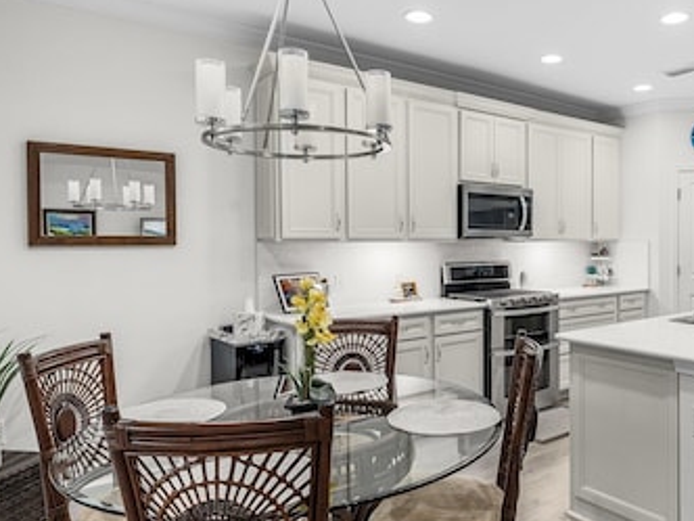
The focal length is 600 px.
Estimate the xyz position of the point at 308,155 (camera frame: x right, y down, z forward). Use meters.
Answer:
(-0.13, -0.41, 2.46)

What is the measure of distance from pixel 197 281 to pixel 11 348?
0.97m

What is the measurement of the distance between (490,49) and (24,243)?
10.0 ft

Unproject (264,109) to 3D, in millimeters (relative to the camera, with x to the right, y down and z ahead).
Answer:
(-486, -964, 4029)

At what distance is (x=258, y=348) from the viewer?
12.3ft

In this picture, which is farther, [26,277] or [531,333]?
[531,333]

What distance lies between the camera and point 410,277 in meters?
4.79

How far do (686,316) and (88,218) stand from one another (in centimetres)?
346

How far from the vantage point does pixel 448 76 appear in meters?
4.84

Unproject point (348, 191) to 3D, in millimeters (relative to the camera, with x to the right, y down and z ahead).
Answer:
(38, -470, 4167)

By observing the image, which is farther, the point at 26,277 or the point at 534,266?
the point at 534,266

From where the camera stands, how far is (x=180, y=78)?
12.9 feet

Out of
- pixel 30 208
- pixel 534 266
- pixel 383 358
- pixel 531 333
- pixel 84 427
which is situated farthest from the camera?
pixel 534 266

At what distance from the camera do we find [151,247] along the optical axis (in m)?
3.88

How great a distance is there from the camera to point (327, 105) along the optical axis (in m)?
4.00

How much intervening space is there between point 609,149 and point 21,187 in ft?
15.6

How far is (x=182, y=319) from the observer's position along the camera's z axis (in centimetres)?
398

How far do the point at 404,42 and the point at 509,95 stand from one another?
5.01ft

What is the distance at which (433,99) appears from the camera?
14.6ft

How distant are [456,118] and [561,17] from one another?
1.28 meters

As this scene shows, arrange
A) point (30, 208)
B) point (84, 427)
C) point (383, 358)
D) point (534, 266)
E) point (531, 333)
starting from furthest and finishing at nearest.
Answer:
point (534, 266) > point (531, 333) > point (30, 208) > point (383, 358) > point (84, 427)

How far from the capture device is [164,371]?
3932mm

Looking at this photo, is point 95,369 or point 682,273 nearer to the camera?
point 95,369
